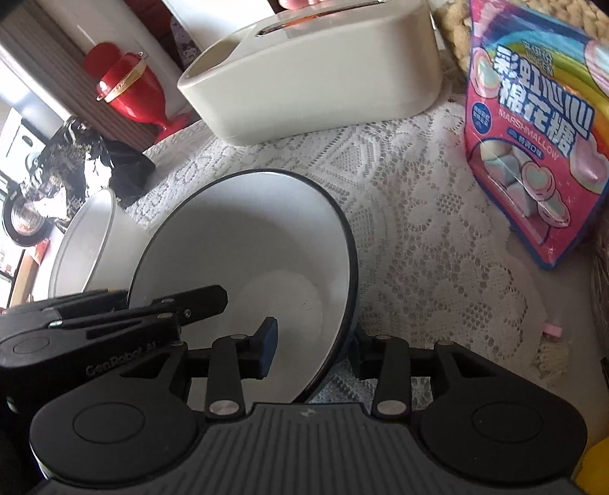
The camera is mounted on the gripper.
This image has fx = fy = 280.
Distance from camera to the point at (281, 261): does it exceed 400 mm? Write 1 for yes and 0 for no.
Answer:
0
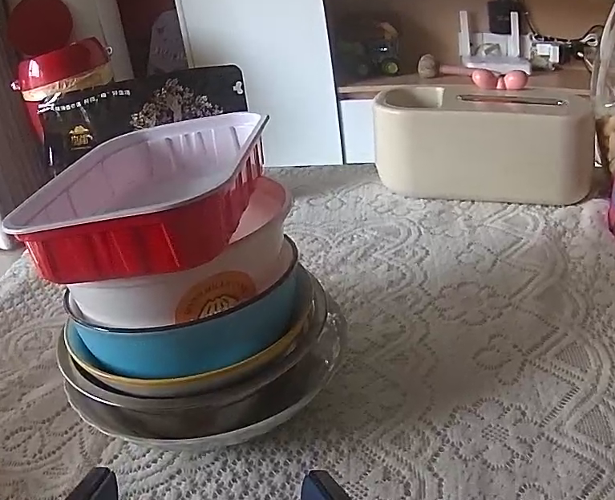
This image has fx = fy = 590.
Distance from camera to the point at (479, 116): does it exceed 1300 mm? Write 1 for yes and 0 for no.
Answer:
0
